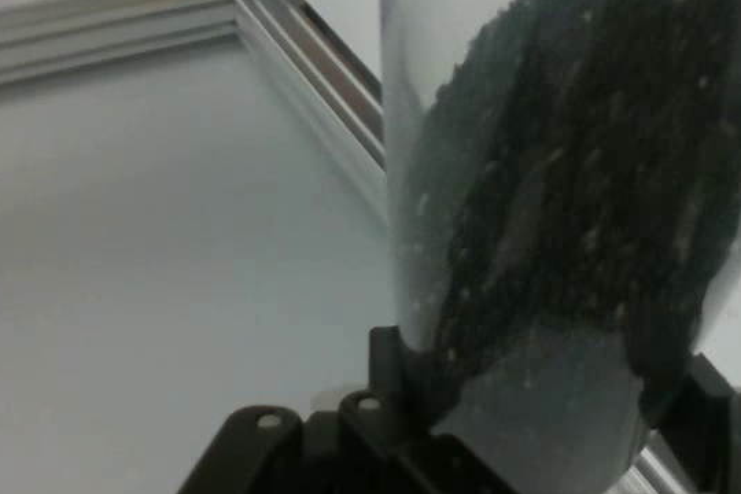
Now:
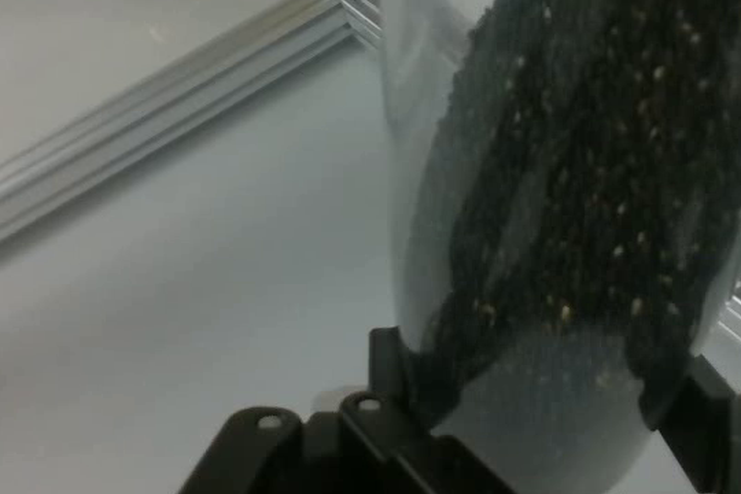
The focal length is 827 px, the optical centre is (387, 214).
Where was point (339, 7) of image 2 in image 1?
[230, 2]
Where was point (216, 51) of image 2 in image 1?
[89, 4]
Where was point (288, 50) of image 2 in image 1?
[167, 26]
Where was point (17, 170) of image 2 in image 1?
out of view
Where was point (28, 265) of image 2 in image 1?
out of view
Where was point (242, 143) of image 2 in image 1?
[91, 103]
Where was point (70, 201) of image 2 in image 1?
out of view
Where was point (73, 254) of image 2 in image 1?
out of view
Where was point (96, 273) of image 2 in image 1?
out of view
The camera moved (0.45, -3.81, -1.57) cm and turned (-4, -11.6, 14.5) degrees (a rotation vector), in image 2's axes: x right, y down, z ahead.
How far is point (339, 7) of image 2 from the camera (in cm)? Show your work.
In image 1: (230, 2)
Lens distortion: small
Corrected for the turn = (230, 2) rotated by (4, 11.6, -14.5) degrees = (341, -29)
Disparity in y = -29 - 7 = -36 px
Pixels from centre = -29 - 214 = -243 px
Depth = (focal length × move down - pixels from centre × move ahead) / disparity = (827 × (-3.81) - (-243) × (-1.57)) / (-36) = (-3150.87 - 381.51) / (-36) = -3532.38 / (-36) = 98.1 cm
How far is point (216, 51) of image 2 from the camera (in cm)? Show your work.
In image 1: (89, 4)
Lens distortion: small
Corrected for the turn = (89, 4) rotated by (4, 11.6, -14.5) degrees = (215, 14)
Disparity in y = 14 - 51 = -37 px
Pixels from centre = 14 - 214 = -200 px
Depth = (focal length × move down - pixels from centre × move ahead) / disparity = (827 × (-3.81) - (-200) × (-1.57)) / (-37) = (-3150.87 - 314) / (-37) = -3464.87 / (-37) = 93.6 cm
